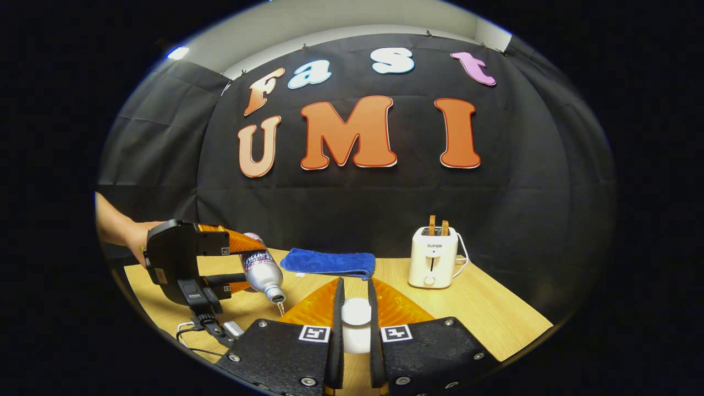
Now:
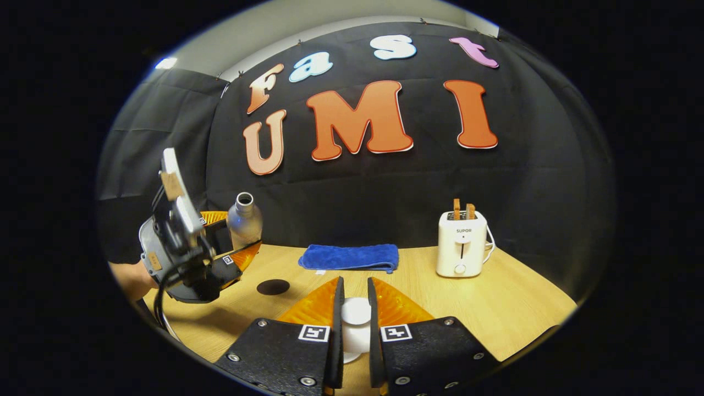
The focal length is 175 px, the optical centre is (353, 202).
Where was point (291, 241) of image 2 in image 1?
[274, 243]
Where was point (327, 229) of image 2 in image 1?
[309, 235]
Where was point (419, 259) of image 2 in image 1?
[394, 269]
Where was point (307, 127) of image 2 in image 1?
[298, 136]
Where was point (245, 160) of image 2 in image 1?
[237, 161]
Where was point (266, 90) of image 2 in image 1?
[265, 94]
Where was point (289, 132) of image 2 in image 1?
[281, 138]
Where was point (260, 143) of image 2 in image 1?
[253, 146]
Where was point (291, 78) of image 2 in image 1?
[290, 84]
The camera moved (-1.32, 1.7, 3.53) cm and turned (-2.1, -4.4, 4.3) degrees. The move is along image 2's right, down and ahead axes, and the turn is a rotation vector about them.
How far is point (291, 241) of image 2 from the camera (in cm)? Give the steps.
Same point in image 1: (274, 243)
Lens distortion: too large to triangulate
Depth: about 69.5 cm
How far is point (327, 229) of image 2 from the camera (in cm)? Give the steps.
Same point in image 1: (309, 235)
Lens distortion: small
Without the rotation = (309, 235) rotated by (2.1, 4.4, -4.3) degrees = (326, 231)
Shift in y = 231 - 229 = 2 px, too small to triangulate
Depth: about 63.4 cm
